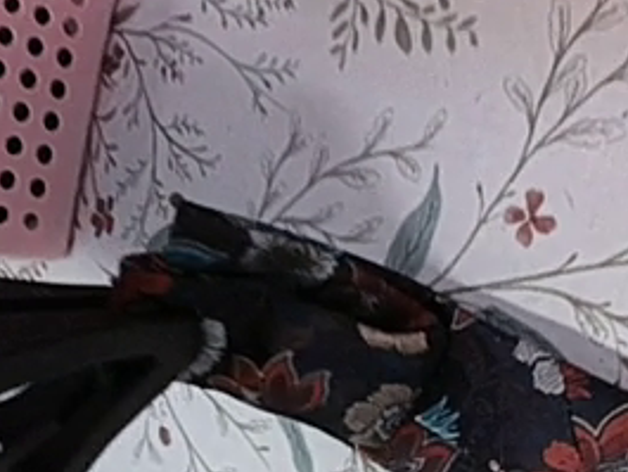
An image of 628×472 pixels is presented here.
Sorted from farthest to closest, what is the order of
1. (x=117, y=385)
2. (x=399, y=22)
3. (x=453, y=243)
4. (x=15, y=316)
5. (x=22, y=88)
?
(x=22, y=88)
(x=399, y=22)
(x=453, y=243)
(x=117, y=385)
(x=15, y=316)

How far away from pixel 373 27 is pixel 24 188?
0.541 ft

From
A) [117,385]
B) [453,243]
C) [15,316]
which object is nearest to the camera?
[15,316]

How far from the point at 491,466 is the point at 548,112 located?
9.1cm

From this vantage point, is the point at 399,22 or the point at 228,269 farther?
the point at 399,22

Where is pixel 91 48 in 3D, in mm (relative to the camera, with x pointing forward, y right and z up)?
(352, -99, 87)

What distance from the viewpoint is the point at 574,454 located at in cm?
16.8

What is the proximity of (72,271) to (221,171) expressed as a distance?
0.099 meters

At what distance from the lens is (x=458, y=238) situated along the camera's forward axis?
216mm

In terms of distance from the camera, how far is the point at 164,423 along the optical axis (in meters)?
0.280

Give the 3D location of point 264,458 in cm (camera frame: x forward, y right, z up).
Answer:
(24.5, -1.5, -6.9)

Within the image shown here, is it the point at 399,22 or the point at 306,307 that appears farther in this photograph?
the point at 399,22

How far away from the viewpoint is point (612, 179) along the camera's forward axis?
0.189 meters

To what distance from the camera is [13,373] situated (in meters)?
0.152

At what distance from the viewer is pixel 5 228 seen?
12.61 inches

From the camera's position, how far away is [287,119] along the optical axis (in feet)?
0.887

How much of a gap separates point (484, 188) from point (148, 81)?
17.3cm

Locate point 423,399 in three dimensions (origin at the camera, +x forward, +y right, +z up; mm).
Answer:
(199, 28, -41)

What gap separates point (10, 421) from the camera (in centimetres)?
17.9

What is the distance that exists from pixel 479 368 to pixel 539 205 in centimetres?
4.5

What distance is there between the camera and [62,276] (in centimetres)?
34.7

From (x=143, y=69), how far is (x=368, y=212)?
146mm

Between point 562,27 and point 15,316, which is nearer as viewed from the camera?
point 15,316
